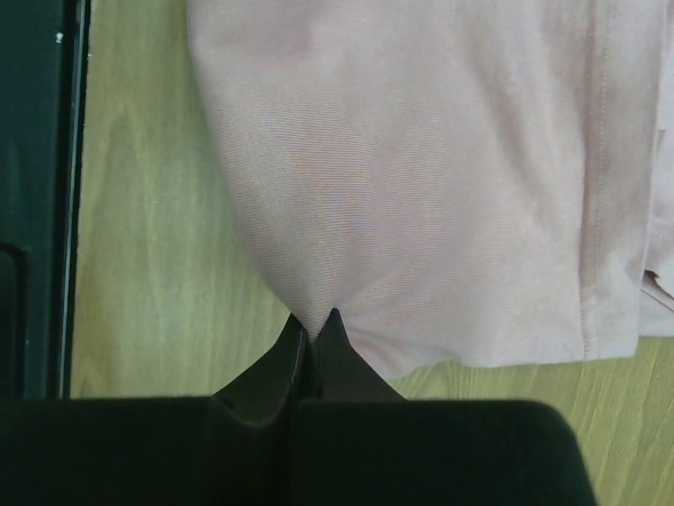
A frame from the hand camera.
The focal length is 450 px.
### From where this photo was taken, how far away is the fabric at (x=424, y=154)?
19.5 centimeters.

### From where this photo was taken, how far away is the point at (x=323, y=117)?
17.3 centimeters.

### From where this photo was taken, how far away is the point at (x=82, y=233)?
20.8 centimeters.

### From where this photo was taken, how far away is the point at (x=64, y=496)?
2.9 centimeters.

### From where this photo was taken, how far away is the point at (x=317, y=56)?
17.6 centimeters.

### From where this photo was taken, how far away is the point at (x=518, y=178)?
20.7 centimeters.

